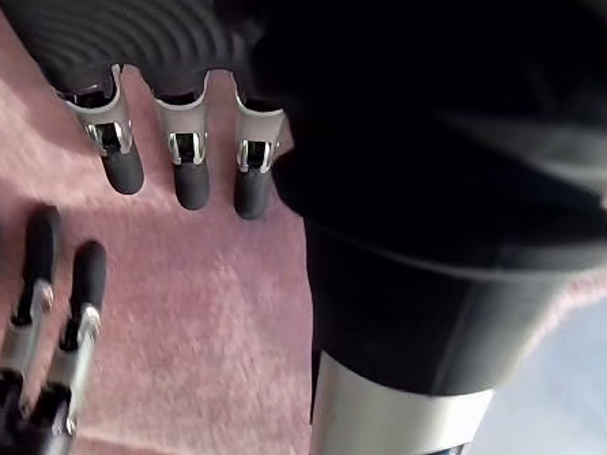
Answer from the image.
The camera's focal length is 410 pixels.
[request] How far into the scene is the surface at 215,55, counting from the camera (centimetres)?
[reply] 8.0
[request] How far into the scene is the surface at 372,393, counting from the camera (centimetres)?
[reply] 6.9
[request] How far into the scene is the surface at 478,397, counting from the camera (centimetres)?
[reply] 7.1
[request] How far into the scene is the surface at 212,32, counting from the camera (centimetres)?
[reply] 7.3
